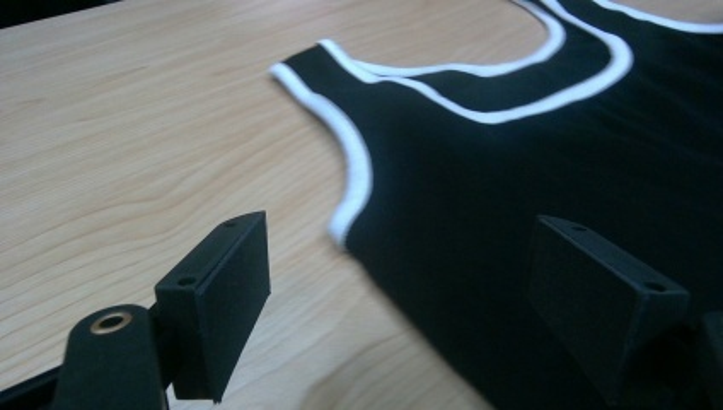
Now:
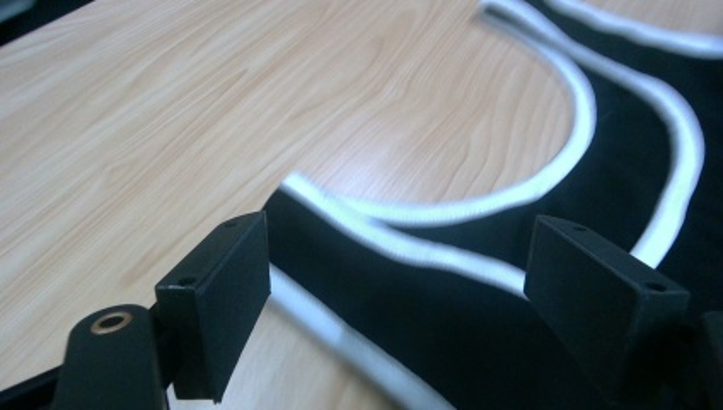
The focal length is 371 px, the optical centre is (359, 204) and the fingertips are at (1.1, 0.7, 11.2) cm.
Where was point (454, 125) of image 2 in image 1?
[448, 44]
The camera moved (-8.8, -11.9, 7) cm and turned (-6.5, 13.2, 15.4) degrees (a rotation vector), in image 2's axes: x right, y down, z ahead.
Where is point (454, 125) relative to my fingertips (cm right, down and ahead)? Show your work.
Match in image 1: (448, 44)
Lens distortion: small
Corrected for the turn = (448, 44) rotated by (6.5, -13.2, -15.4) degrees = (311, -13)
Disparity in x = 311 - 454 = -143 px
Pixels from centre = 311 - 359 = -48 px
Depth = (focal length * move right - pixels from centre * move ahead) / disparity = (371 * (-8.8) - (-48) * 7) / (-143) = (-3264.8 - (-336)) / (-143) = -2928.8 / (-143) = 20.5 cm
Right of the camera = (x - centre x) * depth / focal length = (454 - 359) * 20.5 / 371 = 5.2 cm
Down from the camera = (y - centre y) * depth / focal length = (125 - 204) * 20.5 / 371 = -4.4 cm
Offset = (right, down, depth) - fingertips = (5.2, -4.4, 20.5) - (1.1, 0.7, 11.2) = (4.1, -5.1, 9.3) cm
Is that point where the fingertips would close? no
